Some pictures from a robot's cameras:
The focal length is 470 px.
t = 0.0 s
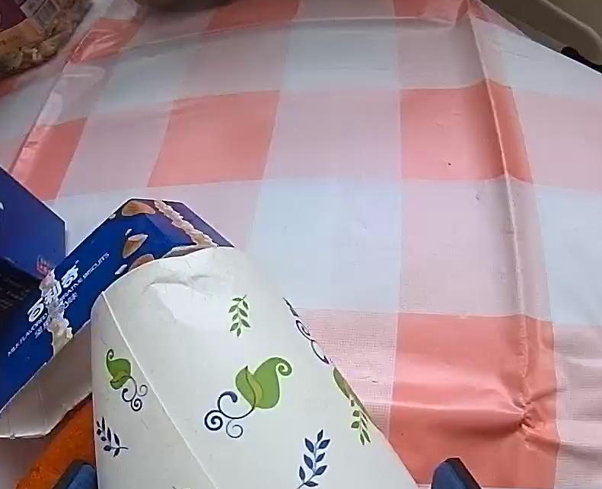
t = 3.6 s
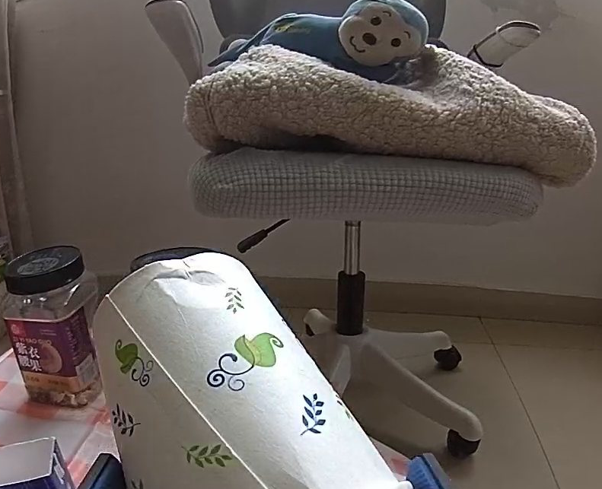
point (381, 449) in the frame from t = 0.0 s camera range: 9.1 cm
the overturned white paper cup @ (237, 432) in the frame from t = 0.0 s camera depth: 8.4 cm
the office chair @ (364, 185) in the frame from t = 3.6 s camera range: 51.3 cm
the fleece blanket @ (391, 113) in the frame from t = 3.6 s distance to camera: 52.4 cm
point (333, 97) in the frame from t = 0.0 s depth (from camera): 21.1 cm
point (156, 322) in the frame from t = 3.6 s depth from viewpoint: 11.0 cm
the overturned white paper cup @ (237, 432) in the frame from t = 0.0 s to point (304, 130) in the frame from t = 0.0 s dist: 14.8 cm
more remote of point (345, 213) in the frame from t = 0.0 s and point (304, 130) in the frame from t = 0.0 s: Point (304, 130) in the frame from t = 0.0 s
